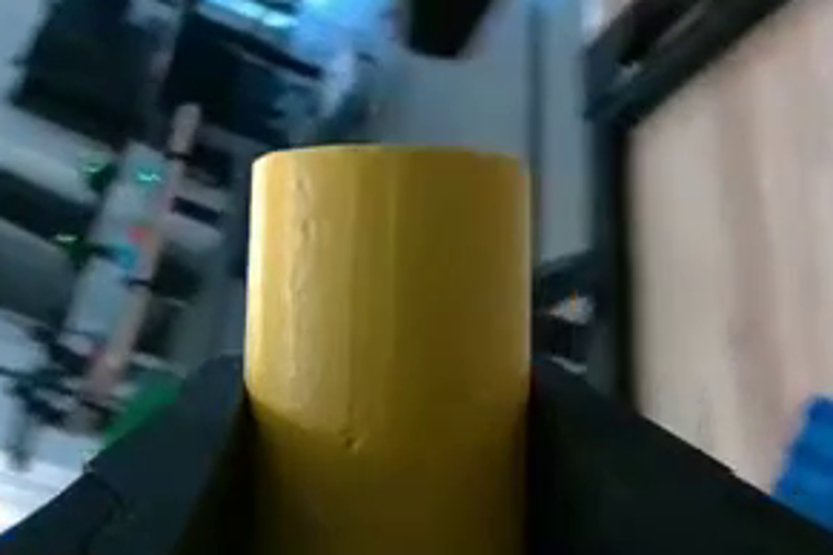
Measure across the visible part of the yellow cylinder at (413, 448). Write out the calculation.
Real size ≈ 2.5 cm
Edges: (259, 444), (522, 451)
Apparent size = √((522 - 259)² + (451 - 444)²) = 263 px
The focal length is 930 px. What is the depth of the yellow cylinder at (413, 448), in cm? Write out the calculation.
Depth = focal length · real size / apparent size = 930 · 2.5 / 263 = 8.8 cm
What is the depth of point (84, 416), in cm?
418.7
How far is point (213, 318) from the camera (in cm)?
414.9
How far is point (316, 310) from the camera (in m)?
0.087
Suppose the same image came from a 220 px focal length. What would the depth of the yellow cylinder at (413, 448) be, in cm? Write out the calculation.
Depth = focal length · real size / apparent size = 220 · 2.5 / 263 = 2.1 cm
